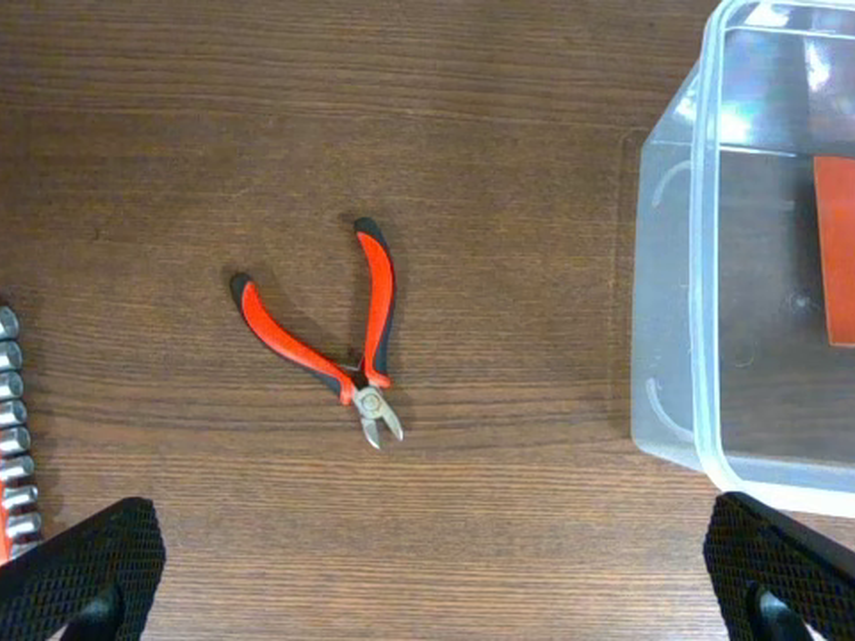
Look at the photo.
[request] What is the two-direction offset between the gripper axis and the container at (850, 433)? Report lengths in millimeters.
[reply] 203 right; 102 down
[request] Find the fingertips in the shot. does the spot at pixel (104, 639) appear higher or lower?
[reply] lower
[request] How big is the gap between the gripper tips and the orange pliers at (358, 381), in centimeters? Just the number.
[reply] 18.4
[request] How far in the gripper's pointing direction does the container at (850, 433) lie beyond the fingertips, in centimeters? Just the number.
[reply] 16.0
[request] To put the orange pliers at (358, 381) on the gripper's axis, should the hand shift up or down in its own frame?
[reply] down
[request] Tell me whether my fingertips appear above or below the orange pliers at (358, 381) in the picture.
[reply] below
